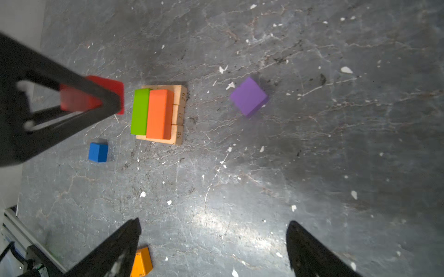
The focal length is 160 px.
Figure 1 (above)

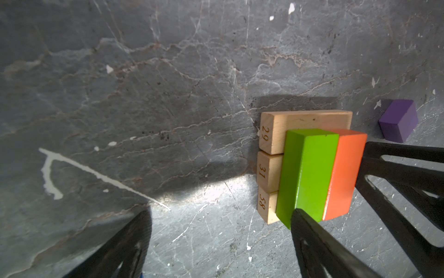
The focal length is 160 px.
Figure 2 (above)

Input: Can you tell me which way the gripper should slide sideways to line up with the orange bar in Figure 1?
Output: left
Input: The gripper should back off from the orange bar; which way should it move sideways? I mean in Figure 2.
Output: left
